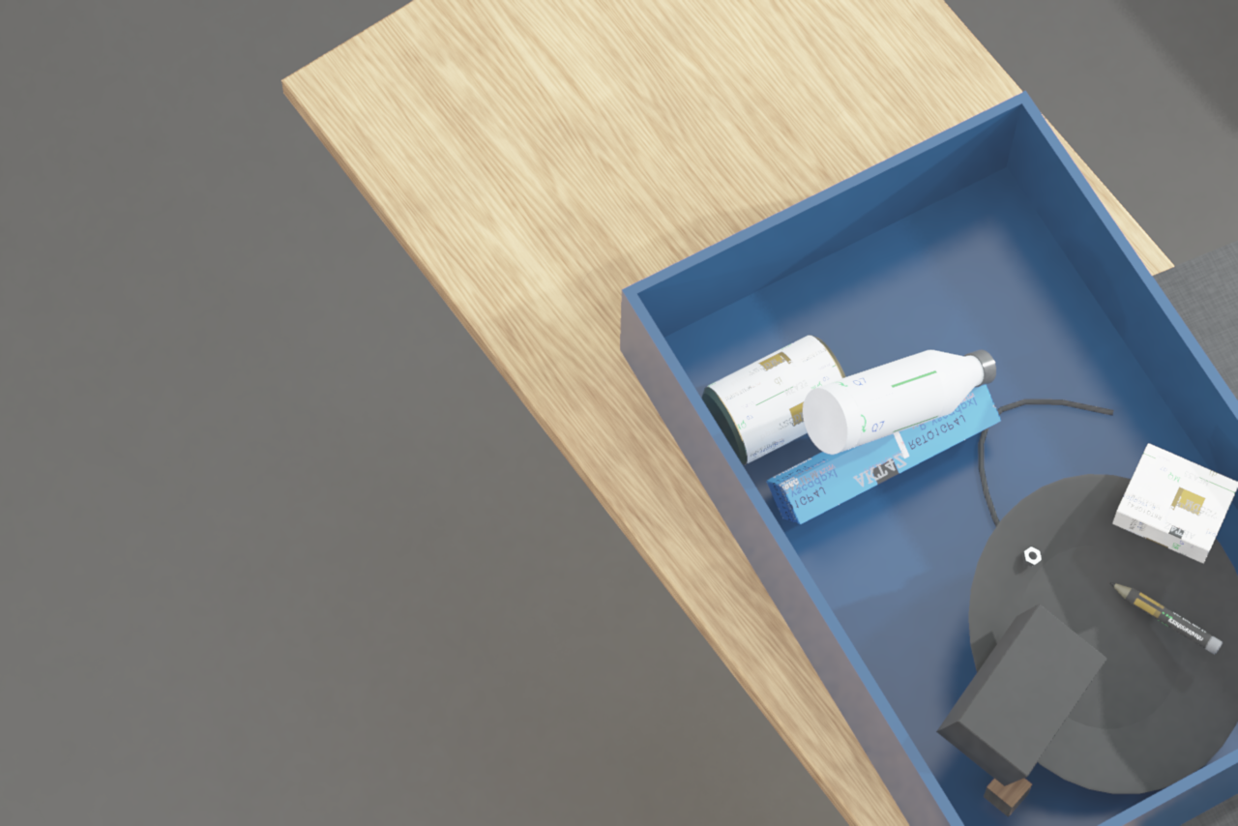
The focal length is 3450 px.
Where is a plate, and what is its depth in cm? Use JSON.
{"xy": [1149, 664], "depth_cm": 287.9}
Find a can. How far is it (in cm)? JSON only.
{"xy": [770, 397], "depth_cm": 291.0}
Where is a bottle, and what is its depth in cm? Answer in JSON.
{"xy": [892, 398], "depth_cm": 283.6}
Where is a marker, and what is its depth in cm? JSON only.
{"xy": [1168, 618], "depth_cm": 286.7}
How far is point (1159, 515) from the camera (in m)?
2.846
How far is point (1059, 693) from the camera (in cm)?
275.3
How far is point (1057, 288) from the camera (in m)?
3.037
